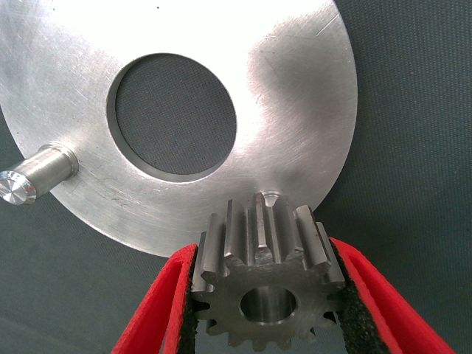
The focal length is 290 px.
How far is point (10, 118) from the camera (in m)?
0.11
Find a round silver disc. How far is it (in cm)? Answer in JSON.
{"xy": [281, 58], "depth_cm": 9.5}
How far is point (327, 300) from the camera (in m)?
0.08
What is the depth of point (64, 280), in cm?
16.2
